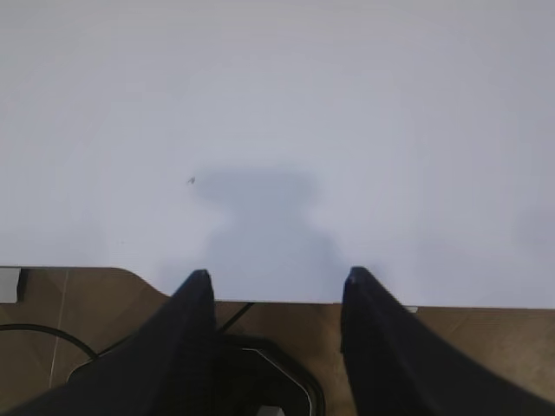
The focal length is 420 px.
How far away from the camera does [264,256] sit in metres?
0.33

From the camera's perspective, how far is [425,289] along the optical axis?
31.1cm

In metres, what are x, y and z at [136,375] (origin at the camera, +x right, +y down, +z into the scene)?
(-0.023, 0.030, 0.070)

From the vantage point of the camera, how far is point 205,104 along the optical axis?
37.4cm

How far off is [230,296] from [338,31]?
0.25m

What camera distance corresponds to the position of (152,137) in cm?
37.1

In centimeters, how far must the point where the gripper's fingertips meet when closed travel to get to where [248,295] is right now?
21.0

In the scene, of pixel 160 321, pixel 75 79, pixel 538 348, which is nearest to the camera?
pixel 160 321

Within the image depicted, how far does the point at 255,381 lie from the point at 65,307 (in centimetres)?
59.6

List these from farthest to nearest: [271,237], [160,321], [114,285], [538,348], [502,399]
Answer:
1. [114,285]
2. [538,348]
3. [271,237]
4. [160,321]
5. [502,399]

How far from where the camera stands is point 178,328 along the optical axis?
0.280 ft

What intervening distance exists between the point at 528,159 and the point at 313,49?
0.645 ft

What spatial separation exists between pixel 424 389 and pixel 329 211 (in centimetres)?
27.1

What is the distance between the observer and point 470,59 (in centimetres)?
35.8

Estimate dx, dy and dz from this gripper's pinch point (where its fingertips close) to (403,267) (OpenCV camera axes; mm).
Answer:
(94, 31, 196)

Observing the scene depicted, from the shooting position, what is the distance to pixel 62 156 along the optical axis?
37.5cm

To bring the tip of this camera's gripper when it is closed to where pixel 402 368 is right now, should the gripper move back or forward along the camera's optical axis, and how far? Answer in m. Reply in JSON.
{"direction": "back", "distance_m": 0.050}

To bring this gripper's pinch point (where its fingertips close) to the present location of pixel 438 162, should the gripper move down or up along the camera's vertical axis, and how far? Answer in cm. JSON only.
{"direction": "up", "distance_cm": 4.8}

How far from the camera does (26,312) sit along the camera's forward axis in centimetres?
123.4

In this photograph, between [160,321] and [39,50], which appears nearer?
[160,321]

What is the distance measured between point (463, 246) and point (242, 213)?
6.68 inches

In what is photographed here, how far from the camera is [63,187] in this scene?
36.6 cm

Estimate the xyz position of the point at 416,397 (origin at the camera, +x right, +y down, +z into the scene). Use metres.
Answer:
(0.020, 0.030, 0.063)

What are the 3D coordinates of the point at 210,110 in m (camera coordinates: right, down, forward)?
(-0.060, -0.071, 0.372)

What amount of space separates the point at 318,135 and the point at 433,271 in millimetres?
139

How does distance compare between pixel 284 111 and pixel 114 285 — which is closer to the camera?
pixel 284 111

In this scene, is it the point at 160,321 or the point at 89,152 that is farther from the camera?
the point at 89,152
